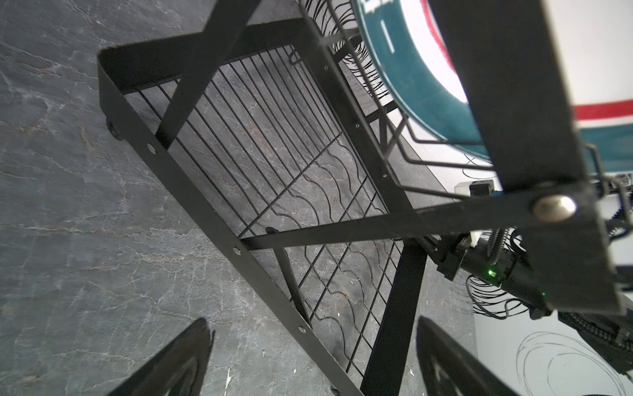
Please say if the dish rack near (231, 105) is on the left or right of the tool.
Left.

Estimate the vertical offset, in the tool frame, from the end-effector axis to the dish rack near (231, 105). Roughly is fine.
6 cm up.

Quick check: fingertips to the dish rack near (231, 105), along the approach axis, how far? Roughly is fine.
About 23 cm.

